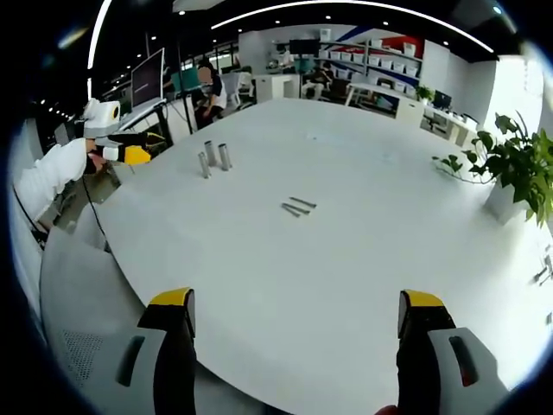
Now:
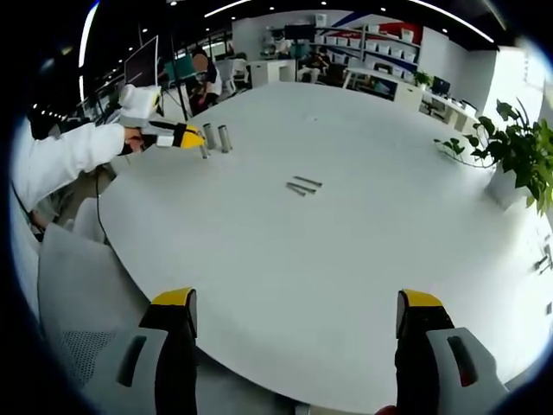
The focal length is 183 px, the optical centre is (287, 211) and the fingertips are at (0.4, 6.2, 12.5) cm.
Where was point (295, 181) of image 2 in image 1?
[290, 202]
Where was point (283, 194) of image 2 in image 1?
[278, 215]
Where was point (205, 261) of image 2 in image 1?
[203, 274]
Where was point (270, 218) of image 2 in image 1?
[265, 237]
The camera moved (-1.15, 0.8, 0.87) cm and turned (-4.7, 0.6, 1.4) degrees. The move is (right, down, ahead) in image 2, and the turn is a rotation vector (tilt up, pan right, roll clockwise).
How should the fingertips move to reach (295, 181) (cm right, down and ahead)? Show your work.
Match in image 1: (290, 202)
Lens distortion: small
Corrected for the turn = (290, 202) rotated by (4.7, -0.6, -1.4) degrees = (288, 187)
Disparity in x = 288 - 295 = -7 px, too small to triangulate
Depth by eye ≈ 31.9 cm
Right of the camera = (x - centre x) × depth / focal length = (295 - 287) × 31.9 / 183 = 1.4 cm
Down from the camera = (y - centre y) × depth / focal length = (181 - 211) × 31.9 / 183 = -5.2 cm
From the fingertips = (right, down, depth) - fingertips = (1.4, -5.2, 31.9) - (0.4, 6.2, 12.5) = (1.0, -11.4, 19.4) cm
Between the fingers? no
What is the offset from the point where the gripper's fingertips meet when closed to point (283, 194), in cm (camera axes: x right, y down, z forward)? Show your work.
Match in image 1: (278, 215)
Lens distortion: small
Corrected for the turn = (278, 215) rotated by (4.7, -0.6, -1.4) degrees = (276, 200)
Disparity in x = 276 - 283 = -7 px, too small to triangulate
Depth by eye ≈ 29.9 cm
Right of the camera = (x - centre x) × depth / focal length = (283 - 287) × 29.9 / 183 = -0.7 cm
Down from the camera = (y - centre y) × depth / focal length = (194 - 211) × 29.9 / 183 = -2.8 cm
From the fingertips = (right, down, depth) - fingertips = (-0.7, -2.8, 29.9) - (0.4, 6.2, 12.5) = (-1.1, -9.0, 17.4) cm
Between the fingers? no
